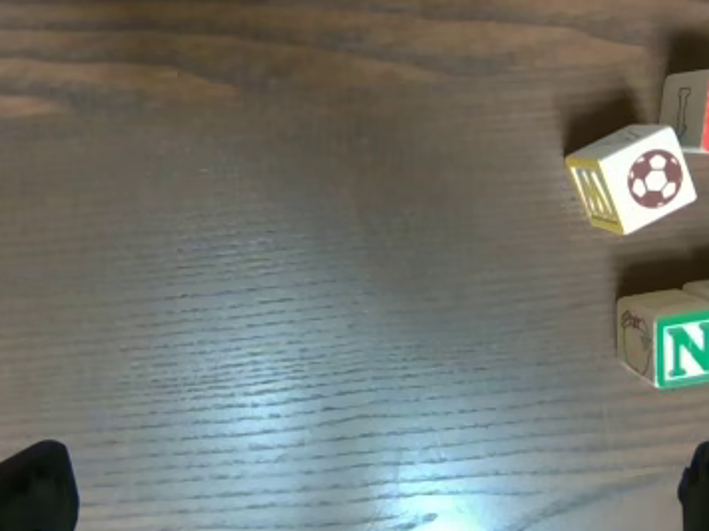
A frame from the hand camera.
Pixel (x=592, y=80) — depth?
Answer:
249 mm
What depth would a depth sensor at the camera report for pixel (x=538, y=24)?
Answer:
243 mm
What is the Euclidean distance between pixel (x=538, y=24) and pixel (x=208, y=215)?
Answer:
146 mm
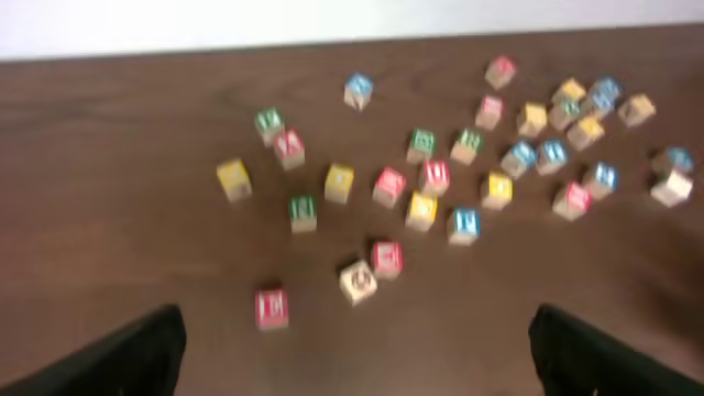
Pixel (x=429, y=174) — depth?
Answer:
450 mm
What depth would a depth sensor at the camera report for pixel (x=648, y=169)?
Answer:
533 mm
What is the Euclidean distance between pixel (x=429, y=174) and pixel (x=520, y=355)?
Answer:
231 mm
